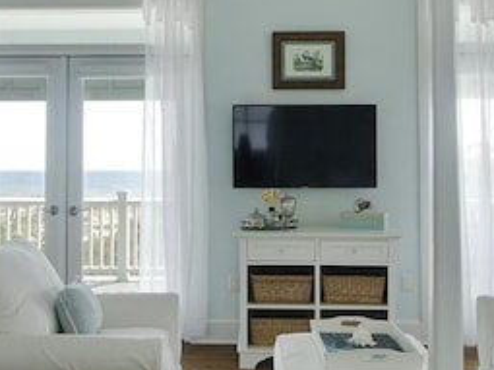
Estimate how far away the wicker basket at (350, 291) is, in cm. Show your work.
Edges: (321, 289), (386, 289)
Real size: about 38.0 cm
Apparent size = 386 - 321 = 65 px
Focal length: about 700 px
Distance from the camera = focal length * real size / apparent size = 700 * 38.0 / 65 = 409.2 cm
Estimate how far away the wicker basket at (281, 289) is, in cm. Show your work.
Edges: (249, 289), (312, 289)
Real size: about 36.9 cm
Apparent size = 312 - 249 = 63 px
Distance from the camera = focal length * real size / apparent size = 700 * 36.9 / 63 = 410.0 cm
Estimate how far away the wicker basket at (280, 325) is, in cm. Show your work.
Edges: (247, 330), (308, 330)
Real size: about 35.8 cm
Apparent size = 308 - 247 = 61 px
Distance from the camera = focal length * real size / apparent size = 700 * 35.8 / 61 = 410.8 cm
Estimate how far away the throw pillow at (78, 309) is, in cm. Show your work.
Edges: (78, 284), (78, 335)
Real size: about 19.4 cm
Apparent size = 335 - 284 = 51 px
Distance from the camera = focal length * real size / apparent size = 700 * 19.4 / 51 = 266.3 cm
